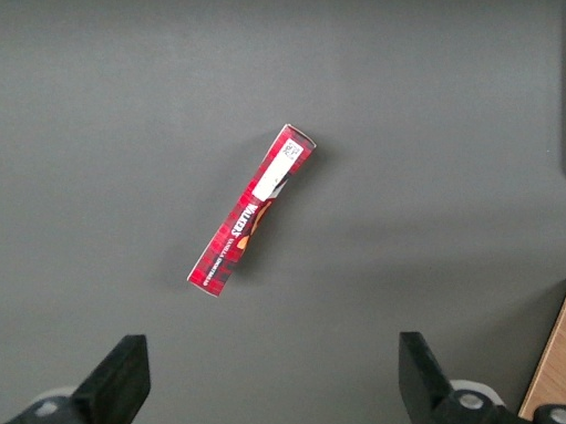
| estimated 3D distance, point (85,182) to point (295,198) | 27.4 cm. |
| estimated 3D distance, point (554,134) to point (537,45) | 11.6 cm. |
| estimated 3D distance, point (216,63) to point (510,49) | 37.1 cm. |
